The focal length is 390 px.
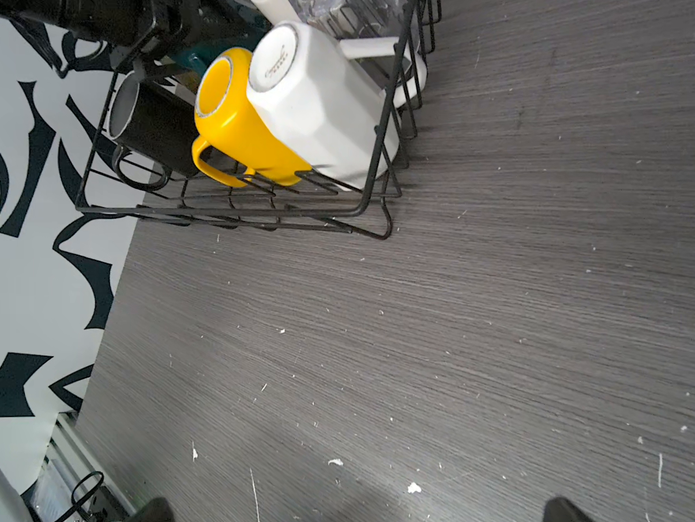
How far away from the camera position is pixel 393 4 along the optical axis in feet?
1.041

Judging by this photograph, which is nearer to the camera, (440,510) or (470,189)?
(440,510)

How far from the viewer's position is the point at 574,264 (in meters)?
0.254

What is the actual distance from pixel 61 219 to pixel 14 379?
0.775ft

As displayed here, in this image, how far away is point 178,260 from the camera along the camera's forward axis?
563 millimetres

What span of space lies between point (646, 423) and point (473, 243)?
15.4 centimetres

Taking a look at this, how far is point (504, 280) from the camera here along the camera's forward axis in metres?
0.279

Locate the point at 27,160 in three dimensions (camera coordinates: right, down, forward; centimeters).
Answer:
(-45.5, -13.1, 58.8)

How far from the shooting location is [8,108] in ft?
1.869

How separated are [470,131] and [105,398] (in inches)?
24.12

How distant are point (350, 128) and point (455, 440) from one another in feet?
0.733

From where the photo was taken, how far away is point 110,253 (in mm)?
673

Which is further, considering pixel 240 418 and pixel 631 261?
pixel 240 418

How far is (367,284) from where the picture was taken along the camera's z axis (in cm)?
35.2

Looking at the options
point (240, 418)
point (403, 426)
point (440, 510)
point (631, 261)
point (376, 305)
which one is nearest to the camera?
point (631, 261)

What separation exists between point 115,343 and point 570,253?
63.7 cm

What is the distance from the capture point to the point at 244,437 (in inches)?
15.50

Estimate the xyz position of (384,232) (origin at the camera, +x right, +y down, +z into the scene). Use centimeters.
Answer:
(3.5, -2.2, 35.5)

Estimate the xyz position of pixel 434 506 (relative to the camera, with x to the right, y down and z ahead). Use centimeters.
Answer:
(6.3, 16.6, 26.6)

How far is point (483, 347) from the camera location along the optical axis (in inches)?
10.83

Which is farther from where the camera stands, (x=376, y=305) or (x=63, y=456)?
(x=63, y=456)

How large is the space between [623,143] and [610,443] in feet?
0.591

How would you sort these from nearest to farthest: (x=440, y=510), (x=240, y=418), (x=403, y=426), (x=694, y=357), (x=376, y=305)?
(x=694, y=357) → (x=440, y=510) → (x=403, y=426) → (x=376, y=305) → (x=240, y=418)
